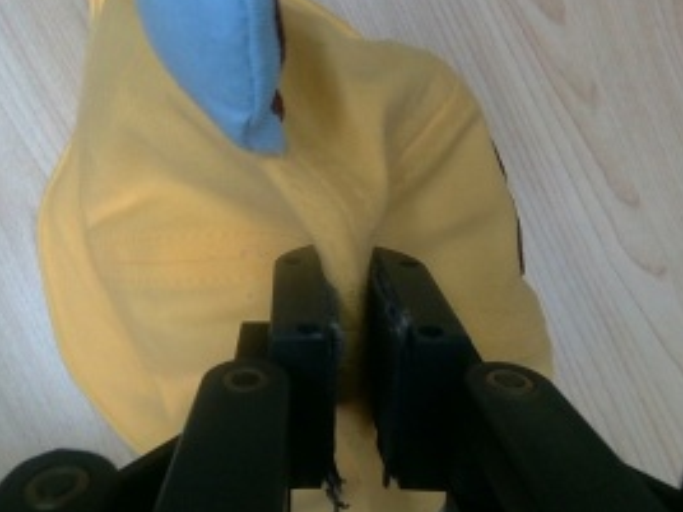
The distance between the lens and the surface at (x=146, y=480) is 2.5 inches.
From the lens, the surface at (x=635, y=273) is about 9.9 inches away.
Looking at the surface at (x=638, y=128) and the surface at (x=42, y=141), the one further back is the surface at (x=638, y=128).
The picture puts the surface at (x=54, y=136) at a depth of 7.8 inches.
